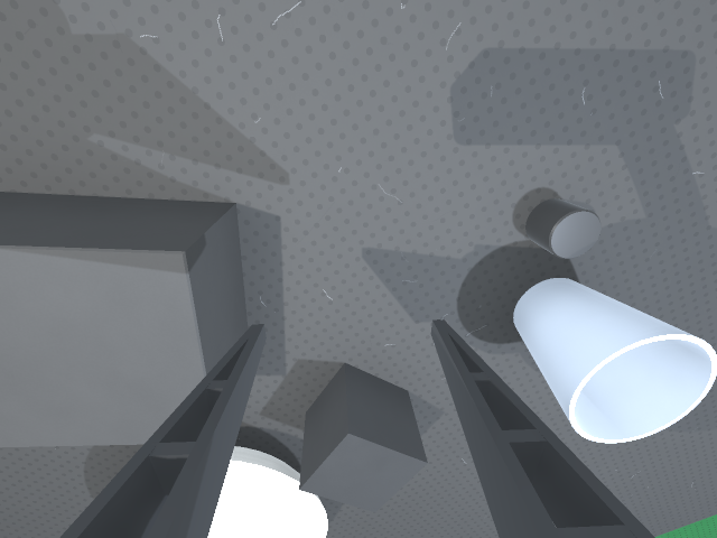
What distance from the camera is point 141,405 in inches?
6.02

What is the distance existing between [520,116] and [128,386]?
24.1 centimetres

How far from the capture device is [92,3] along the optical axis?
0.480ft

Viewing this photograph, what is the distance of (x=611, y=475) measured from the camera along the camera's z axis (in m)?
0.34

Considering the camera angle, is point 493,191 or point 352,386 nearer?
point 493,191

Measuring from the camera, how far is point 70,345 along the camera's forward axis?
0.14 m

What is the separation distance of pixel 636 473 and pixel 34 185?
0.56 m

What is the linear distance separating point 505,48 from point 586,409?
0.689 ft

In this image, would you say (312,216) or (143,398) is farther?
(312,216)

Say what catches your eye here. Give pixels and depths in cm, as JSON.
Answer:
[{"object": "cup", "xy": [626, 385], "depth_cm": 20.2}, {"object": "cylinder", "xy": [562, 228], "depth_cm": 18.3}, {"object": "box", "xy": [111, 313], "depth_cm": 13.1}, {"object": "block", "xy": [360, 441], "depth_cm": 19.6}]

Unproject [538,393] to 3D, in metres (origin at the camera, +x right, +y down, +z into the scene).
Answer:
(0.154, 0.107, 0.278)

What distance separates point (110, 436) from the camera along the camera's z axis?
16.0 cm

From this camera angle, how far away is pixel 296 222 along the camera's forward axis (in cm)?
19.7

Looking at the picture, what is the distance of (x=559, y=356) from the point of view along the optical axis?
0.590 feet

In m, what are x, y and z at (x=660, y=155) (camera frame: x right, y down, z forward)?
(0.182, -0.069, 0.196)

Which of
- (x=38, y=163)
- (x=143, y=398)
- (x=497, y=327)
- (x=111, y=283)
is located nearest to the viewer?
(x=111, y=283)

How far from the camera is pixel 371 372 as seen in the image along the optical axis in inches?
9.98

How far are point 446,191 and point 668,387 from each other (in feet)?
0.55
